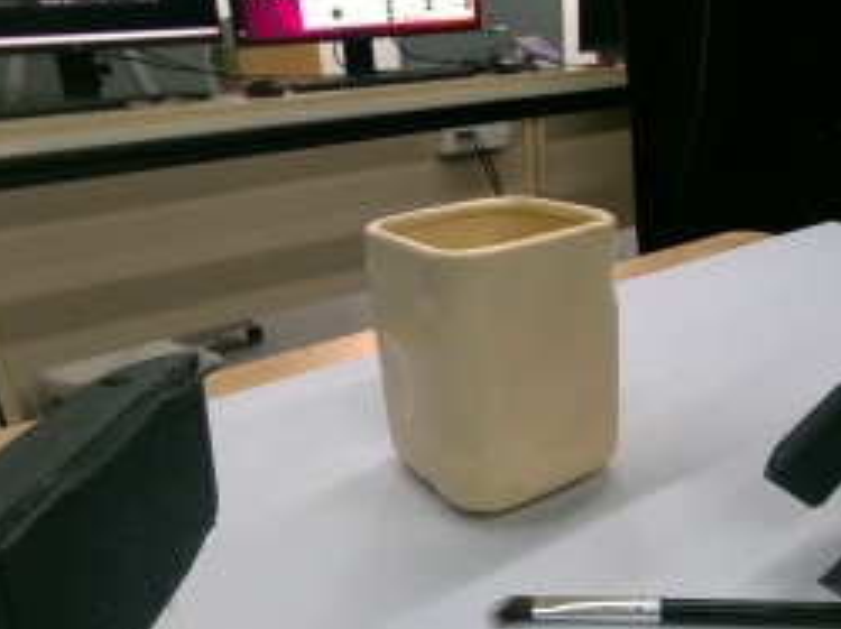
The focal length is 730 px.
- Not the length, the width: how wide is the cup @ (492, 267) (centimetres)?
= 9.5
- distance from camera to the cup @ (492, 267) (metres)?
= 0.247
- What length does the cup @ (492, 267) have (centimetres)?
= 13.6
